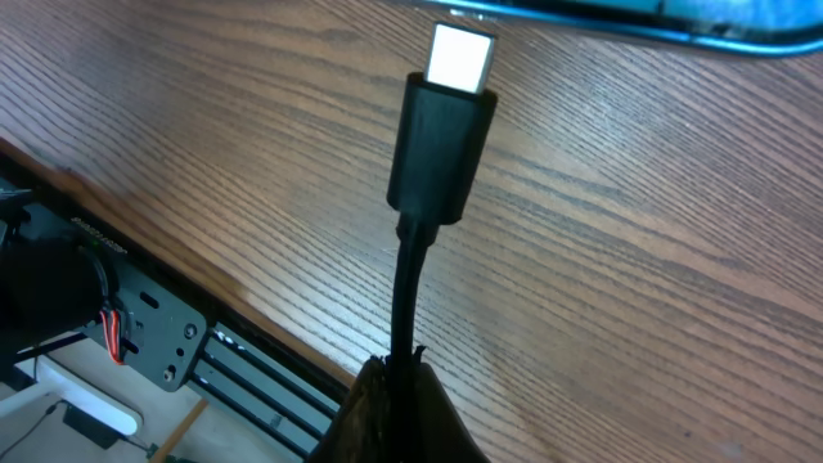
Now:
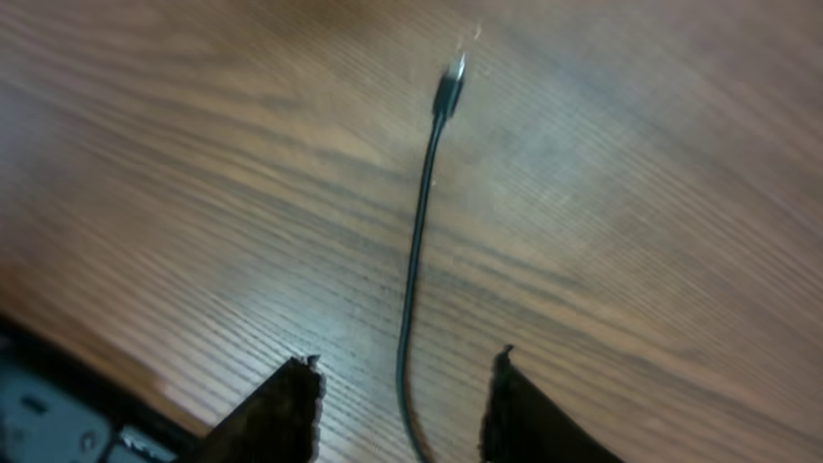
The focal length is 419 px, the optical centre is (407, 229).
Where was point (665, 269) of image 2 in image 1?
[710, 175]
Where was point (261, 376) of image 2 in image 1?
[327, 286]
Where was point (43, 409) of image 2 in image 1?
[155, 305]
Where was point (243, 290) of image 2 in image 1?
[310, 207]
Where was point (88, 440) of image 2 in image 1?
[190, 329]
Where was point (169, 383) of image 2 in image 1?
[250, 291]
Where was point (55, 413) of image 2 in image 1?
[165, 308]
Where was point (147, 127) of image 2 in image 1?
[226, 66]
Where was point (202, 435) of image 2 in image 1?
[280, 338]
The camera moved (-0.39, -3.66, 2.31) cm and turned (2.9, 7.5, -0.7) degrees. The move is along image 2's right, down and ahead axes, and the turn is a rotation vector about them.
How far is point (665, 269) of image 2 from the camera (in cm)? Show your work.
In image 1: (710, 175)
Lens distortion: small
Corrected for the turn = (710, 175) rotated by (-2.9, -7.5, 0.7) degrees = (633, 203)
Parallax in y = 203 - 269 = -66 px
Pixels from centre = 203 - 229 = -26 px
Depth = (focal length * move down - pixels from centre * move ahead) / parallax = (419 * (-3.66) - (-26) * 2.31) / (-66) = (-1533.54 - (-60.06)) / (-66) = -1473.48 / (-66) = 22.3 cm
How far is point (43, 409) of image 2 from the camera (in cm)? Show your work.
In image 1: (155, 305)
Lens distortion: small
Corrected for the turn = (155, 305) rotated by (-2.9, -7.5, 0.7) degrees = (69, 332)
Parallax in y = 332 - 409 = -77 px
Pixels from centre = 332 - 229 = 103 px
Depth = (focal length * move down - pixels from centre * move ahead) / parallax = (419 * (-3.66) - 103 * 2.31) / (-77) = (-1533.54 - 237.93) / (-77) = -1771.47 / (-77) = 23.0 cm
